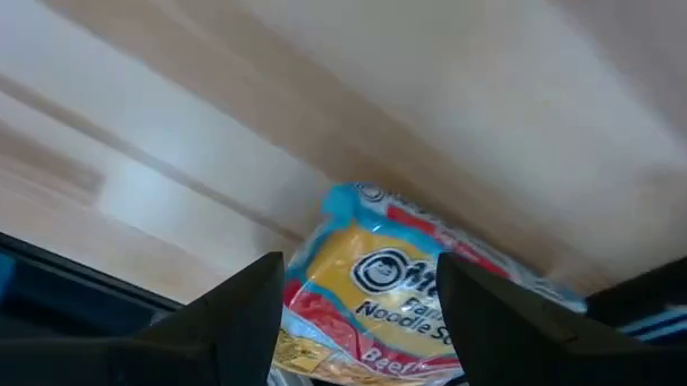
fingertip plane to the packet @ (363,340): 2.3 centimetres.
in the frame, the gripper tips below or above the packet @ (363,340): Above.
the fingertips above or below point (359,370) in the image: Above.
